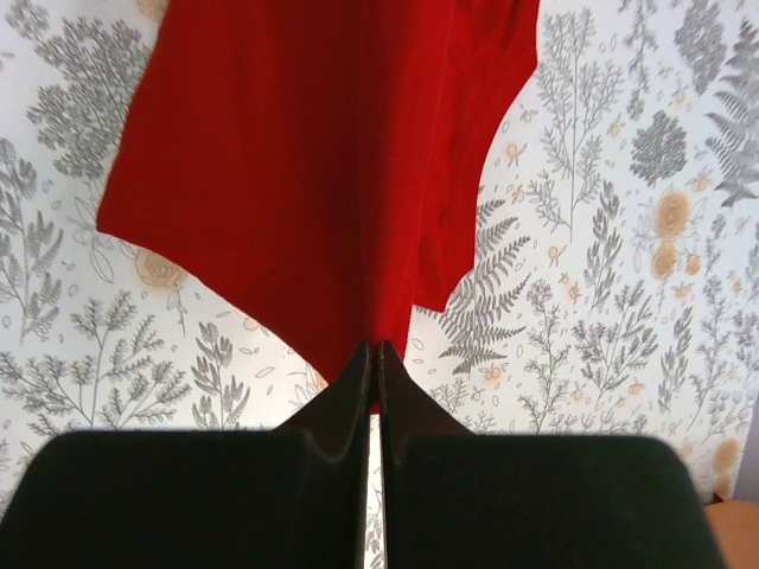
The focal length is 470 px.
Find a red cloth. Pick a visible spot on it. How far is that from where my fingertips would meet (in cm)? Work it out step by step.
Where the fingertips would meet: pixel (375, 349), depth ≈ 14.9 cm
Red cloth: pixel (246, 168), depth ≈ 25.8 cm
Ahead = object depth − fingertip depth = 25.8 − 14.9 = 10.9 cm
Right of the fingertips ≈ -7.3 cm
Down from the fingertips ≈ -8.6 cm
Straight-line distance = √(ahead² + right² + down²) = √(10.9² + (-7.3)² + (-8.6)²) = 15.7 cm
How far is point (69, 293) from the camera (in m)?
0.26
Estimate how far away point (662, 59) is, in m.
0.37
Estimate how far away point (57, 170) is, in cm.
24.8
